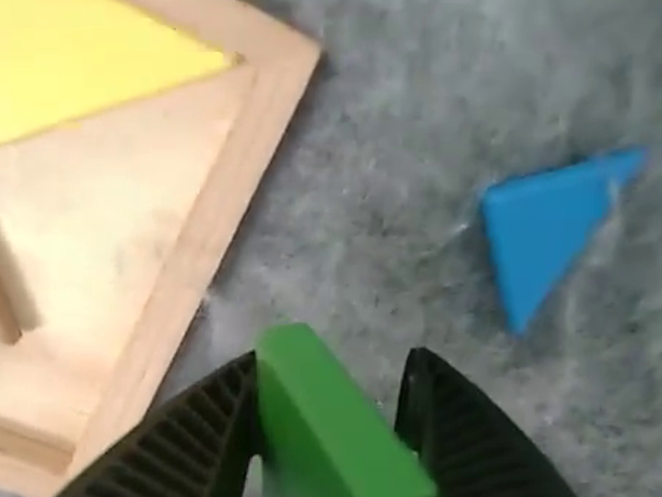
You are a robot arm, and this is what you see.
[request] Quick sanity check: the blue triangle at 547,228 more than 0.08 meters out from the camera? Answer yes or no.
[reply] yes
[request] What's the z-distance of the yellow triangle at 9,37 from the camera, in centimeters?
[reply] around 13.4 centimeters
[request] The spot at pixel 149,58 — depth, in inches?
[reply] around 5.4 inches
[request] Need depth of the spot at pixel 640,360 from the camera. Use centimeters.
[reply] around 17.0 centimeters
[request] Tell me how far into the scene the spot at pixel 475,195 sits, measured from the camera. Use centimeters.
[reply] around 15.6 centimeters
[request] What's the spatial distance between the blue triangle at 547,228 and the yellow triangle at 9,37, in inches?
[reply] around 4.7 inches
